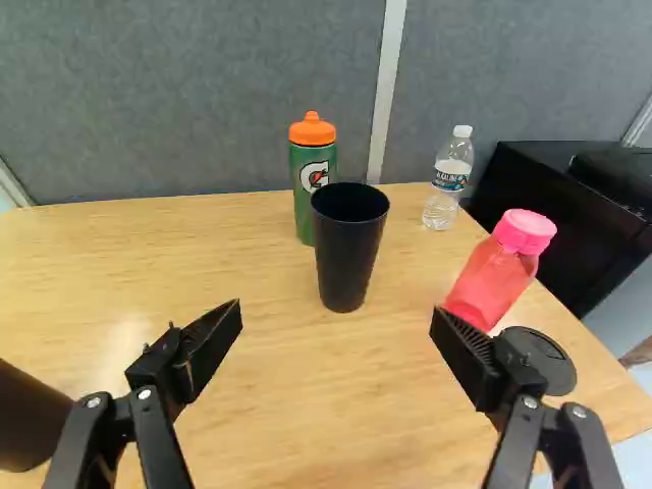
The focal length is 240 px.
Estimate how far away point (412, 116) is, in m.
0.599
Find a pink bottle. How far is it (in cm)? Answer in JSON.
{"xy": [501, 267], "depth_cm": 25.9}
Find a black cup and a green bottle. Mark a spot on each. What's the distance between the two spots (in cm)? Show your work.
Black cup: at (349, 209), depth ≈ 32.5 cm
Green bottle: at (313, 155), depth ≈ 35.4 cm
Offset in the image plane ≈ 9.8 cm
Depth offset = 35.4 - 32.5 = 2.9 cm
Distance = √(offset in the image plane² + depth offset²) = √(9.8² + 2.9²) = 10.2 cm
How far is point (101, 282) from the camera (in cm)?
39.0
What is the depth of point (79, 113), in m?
0.479
